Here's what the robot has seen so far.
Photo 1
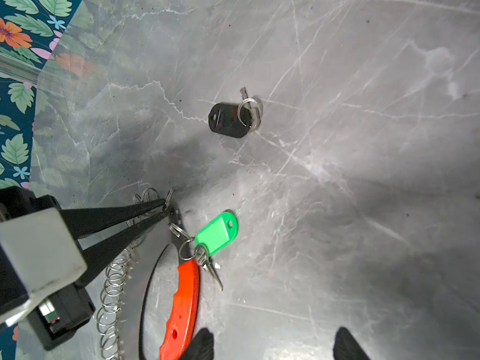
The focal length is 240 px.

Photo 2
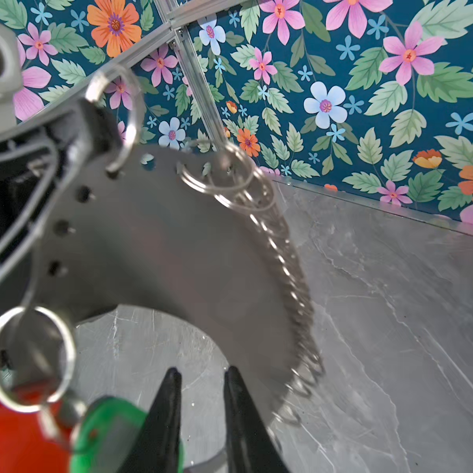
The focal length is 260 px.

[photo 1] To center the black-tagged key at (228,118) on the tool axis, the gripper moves 31 mm to the left and 59 mm up.
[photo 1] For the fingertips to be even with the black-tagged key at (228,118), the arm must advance 131 mm.
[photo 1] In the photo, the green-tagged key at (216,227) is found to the left of the gripper.
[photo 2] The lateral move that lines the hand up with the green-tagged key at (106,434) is 23 mm to the left.
